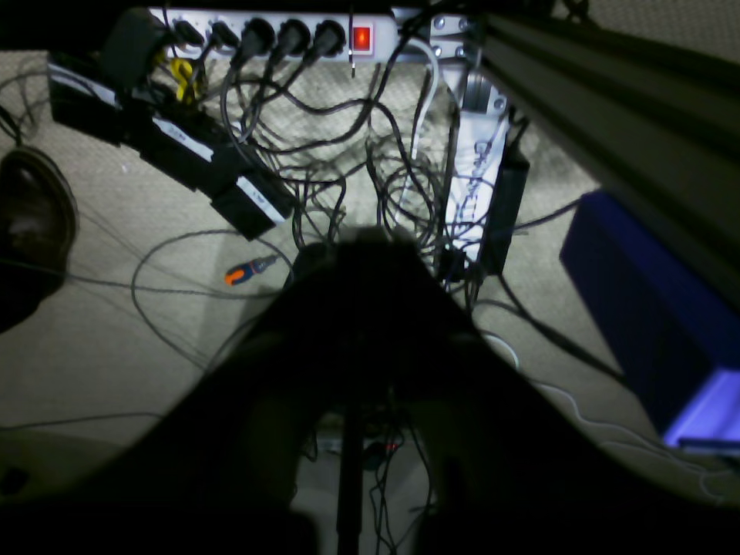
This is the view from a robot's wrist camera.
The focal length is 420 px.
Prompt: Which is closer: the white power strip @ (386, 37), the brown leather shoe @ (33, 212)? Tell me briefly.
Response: the white power strip

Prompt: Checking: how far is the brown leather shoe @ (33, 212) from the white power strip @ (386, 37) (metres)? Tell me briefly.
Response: About 0.646 m, straight-line.

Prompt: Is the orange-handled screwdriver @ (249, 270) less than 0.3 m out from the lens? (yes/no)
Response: no

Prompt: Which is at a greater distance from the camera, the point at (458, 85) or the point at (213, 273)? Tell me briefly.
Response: The point at (213, 273), by depth.

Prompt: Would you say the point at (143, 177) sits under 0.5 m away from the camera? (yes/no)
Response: no

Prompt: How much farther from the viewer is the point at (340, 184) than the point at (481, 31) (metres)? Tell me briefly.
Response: The point at (340, 184) sits 0.239 m further back.

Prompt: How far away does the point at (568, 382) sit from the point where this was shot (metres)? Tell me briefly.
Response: Around 0.883 m.

